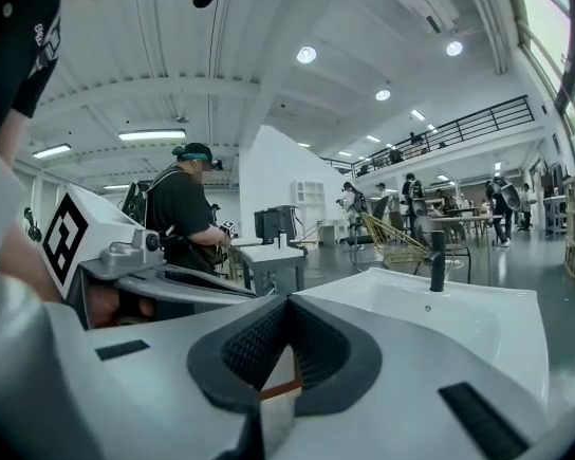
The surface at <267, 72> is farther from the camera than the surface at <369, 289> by 0.8 metres.
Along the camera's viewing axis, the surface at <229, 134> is 2.8 metres out.
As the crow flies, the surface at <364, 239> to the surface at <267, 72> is 2.3 metres.
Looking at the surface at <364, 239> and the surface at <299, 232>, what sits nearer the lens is the surface at <364, 239>.
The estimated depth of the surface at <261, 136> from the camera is 3.8 metres.
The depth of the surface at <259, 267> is 1.1 metres.
